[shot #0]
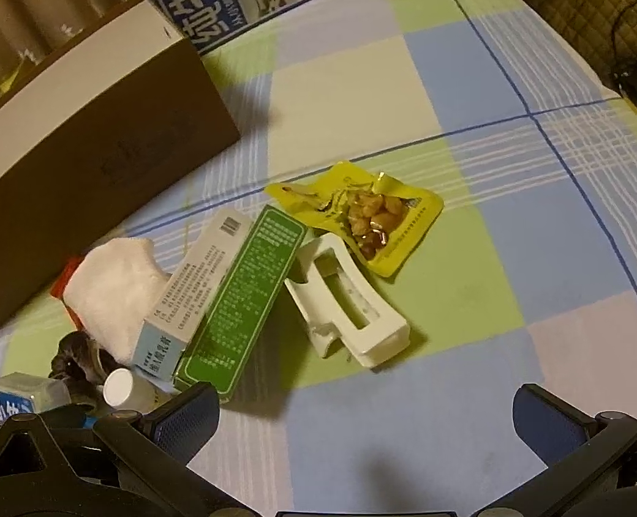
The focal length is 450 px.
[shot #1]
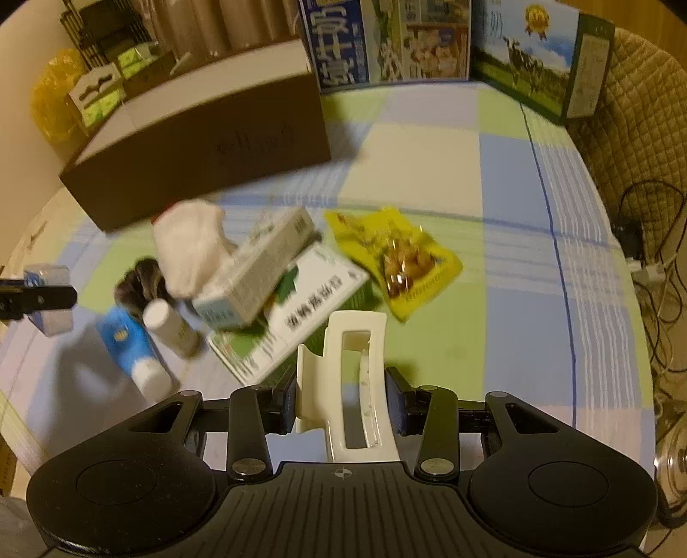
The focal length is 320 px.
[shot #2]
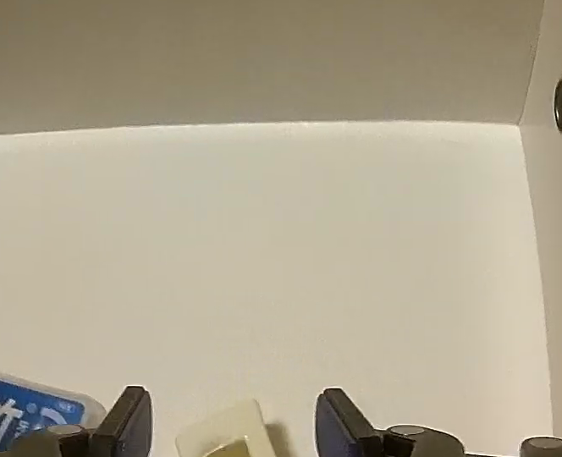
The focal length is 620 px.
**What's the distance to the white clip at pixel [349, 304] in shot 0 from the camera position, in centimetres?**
27.2

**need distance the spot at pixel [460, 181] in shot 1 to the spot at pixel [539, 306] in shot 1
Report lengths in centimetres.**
16.3

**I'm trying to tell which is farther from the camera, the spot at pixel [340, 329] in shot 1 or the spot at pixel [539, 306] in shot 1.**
spot at pixel [539, 306] in shot 1

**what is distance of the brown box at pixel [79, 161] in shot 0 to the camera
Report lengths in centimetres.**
34.5

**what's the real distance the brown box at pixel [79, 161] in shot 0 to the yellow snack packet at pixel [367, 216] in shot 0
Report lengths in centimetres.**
24.6

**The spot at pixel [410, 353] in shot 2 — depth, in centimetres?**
23.9

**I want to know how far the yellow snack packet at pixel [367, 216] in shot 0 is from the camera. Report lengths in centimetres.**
30.1

